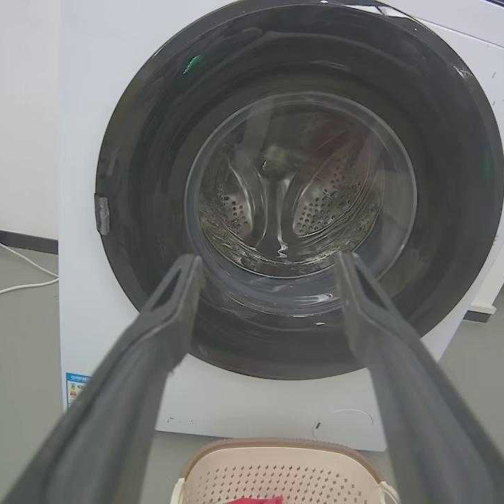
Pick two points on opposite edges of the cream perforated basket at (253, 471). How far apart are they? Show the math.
True span ≈ 28.4 cm
Edge pixels: (183, 471), (376, 471)
Span in pixels = 376 − 183 = 193 px
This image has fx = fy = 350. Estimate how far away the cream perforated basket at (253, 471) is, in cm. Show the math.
Depth = focal length × true span / span in pixels = 350 × 28.4 / 193 = 51.5 cm
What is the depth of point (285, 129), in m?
0.430
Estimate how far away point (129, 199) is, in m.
0.403
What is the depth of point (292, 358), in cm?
50.8
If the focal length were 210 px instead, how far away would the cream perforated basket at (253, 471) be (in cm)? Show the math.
Depth = focal length × true span / span in pixels = 210 × 28.4 / 193 = 30.9 cm
